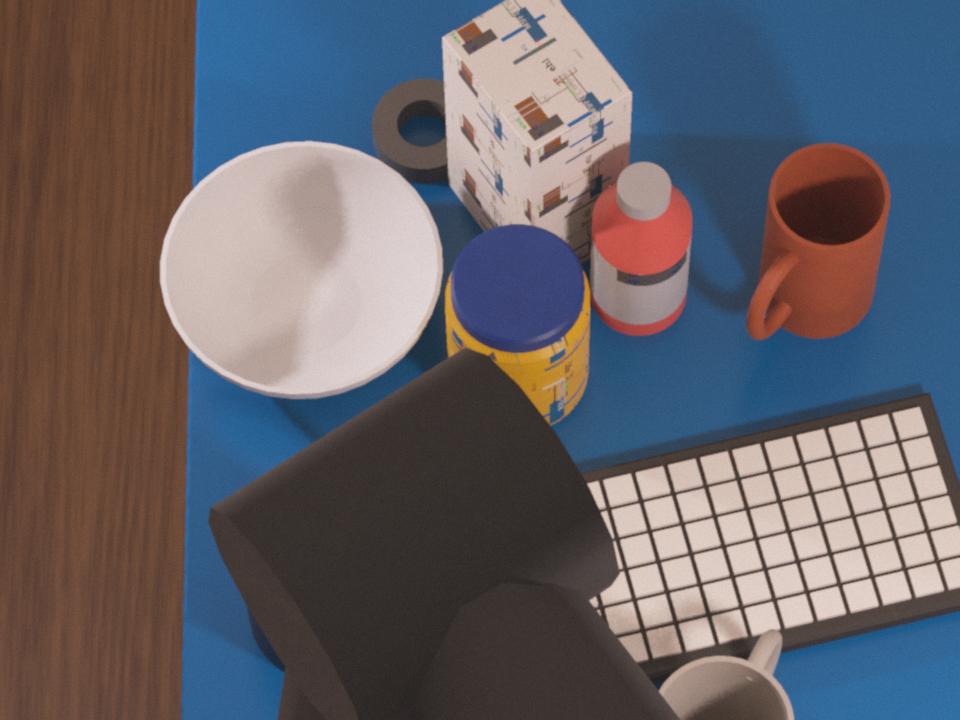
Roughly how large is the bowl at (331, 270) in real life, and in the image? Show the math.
Real span ≈ 16.2 cm
Edge pixels: (161, 270), (442, 270)
Apparent span = 442 − 161 = 281 px
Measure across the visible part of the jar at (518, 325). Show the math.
Real span ≈ 7.9 cm
Edge pixels: (446, 325), (589, 325)
Apparent span = 589 − 446 = 143 px
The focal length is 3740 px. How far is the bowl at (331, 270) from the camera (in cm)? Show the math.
Depth = focal length × real span / apparent span = 3740 × 16.2 / 281 = 215.6 cm
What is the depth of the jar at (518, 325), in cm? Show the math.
Depth = focal length × real span / apparent span = 3740 × 7.9 / 143 = 206.6 cm
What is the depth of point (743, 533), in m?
2.11
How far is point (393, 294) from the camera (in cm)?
218.8
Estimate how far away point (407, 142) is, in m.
2.22
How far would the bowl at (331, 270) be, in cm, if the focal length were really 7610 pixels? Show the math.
Depth = focal length × real span / apparent span = 7610 × 16.2 / 281 = 438.7 cm
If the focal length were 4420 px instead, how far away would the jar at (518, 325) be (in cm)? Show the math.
Depth = focal length × real span / apparent span = 4420 × 7.9 / 143 = 244.2 cm
